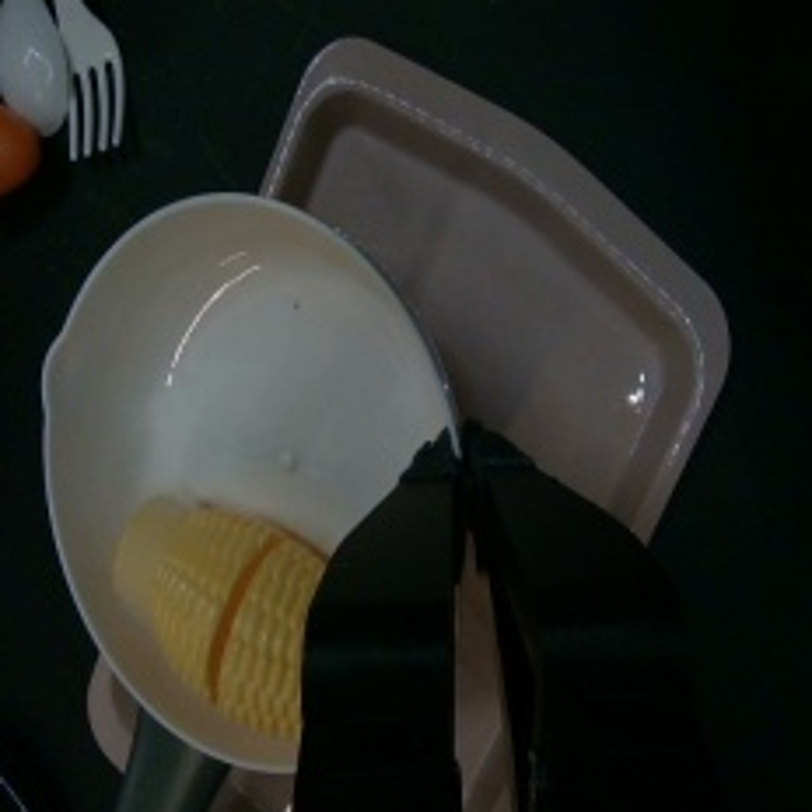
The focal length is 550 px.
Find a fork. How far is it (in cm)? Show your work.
Pixel: (82, 33)
Opposite edges: (67, 49), (115, 42)
Size in pixels = √((115 - 67)² + (49 - 42)²) = 49 px
Physical size ≈ 1.8 cm
Distance from the camera = focal length · physical size / size in pixels = 550 · 1.8 / 49 = 20.2 cm
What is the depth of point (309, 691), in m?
0.07
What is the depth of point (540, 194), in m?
0.17
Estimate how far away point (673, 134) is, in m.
0.17
